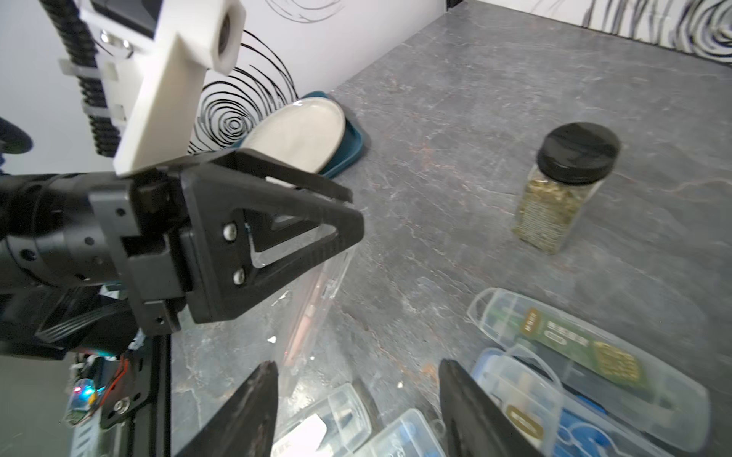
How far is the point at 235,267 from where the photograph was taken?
11.5cm

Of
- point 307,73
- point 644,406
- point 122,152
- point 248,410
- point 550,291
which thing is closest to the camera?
point 248,410

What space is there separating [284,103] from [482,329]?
1.767ft

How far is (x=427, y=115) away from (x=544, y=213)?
0.236m

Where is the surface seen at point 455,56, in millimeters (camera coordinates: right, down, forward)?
(165, -269, 432)

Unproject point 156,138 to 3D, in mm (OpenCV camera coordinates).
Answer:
(-89, -37, 113)

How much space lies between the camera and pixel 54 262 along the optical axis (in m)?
0.116

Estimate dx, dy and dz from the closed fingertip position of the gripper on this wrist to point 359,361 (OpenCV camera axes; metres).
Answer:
(0.000, 0.071, 0.152)

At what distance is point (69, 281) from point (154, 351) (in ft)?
0.843

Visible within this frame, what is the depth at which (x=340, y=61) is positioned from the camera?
54.7 centimetres

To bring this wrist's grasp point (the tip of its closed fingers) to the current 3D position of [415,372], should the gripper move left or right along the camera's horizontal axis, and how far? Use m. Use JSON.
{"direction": "right", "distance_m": 0.051}

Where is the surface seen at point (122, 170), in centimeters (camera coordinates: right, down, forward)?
(-9.7, -2.2, 10.5)

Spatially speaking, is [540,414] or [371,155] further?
[371,155]

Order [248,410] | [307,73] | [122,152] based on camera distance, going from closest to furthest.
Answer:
1. [248,410]
2. [122,152]
3. [307,73]

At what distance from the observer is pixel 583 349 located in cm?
18.6

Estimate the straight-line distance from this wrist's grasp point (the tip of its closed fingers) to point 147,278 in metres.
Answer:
0.090

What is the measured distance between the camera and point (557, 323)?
19.8 cm

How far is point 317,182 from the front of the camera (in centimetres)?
17.0

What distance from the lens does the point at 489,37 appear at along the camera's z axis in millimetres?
427

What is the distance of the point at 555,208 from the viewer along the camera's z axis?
0.633 ft

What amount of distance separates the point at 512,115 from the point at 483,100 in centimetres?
5.1

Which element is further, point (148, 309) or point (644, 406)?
point (644, 406)

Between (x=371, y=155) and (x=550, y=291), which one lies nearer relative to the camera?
(x=550, y=291)

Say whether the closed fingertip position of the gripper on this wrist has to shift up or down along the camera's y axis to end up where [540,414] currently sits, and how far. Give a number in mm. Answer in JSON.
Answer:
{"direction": "down", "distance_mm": 63}

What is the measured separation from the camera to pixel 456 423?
0.080 metres

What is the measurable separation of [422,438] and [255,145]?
1.482 feet
